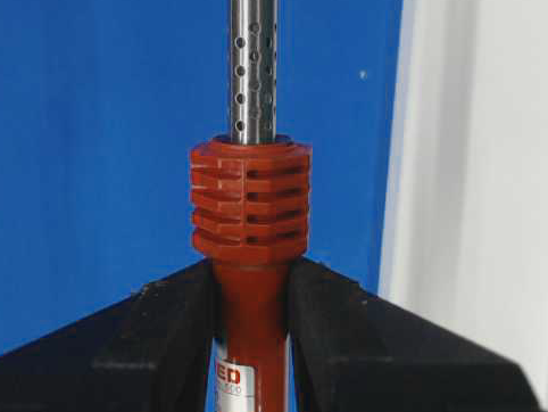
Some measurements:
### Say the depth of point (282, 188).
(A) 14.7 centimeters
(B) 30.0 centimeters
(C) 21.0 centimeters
(A)

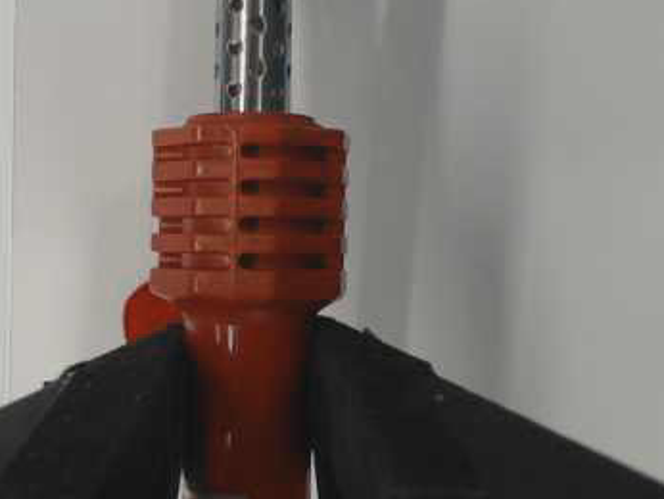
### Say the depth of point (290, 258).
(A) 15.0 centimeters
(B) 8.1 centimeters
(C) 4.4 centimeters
(A)

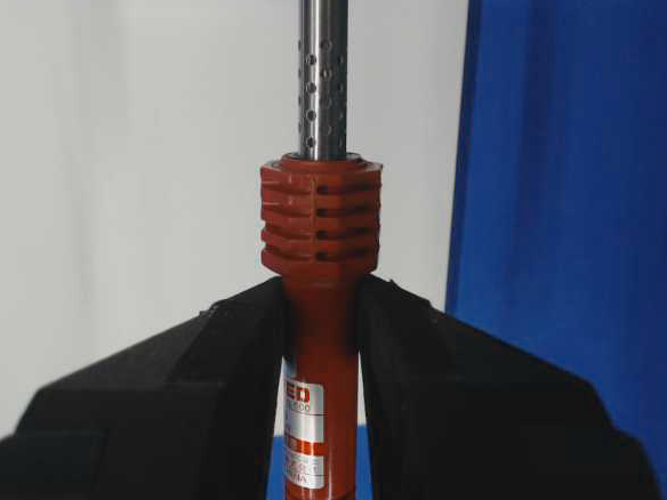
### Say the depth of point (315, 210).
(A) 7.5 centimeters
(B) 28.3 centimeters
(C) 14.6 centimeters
(C)

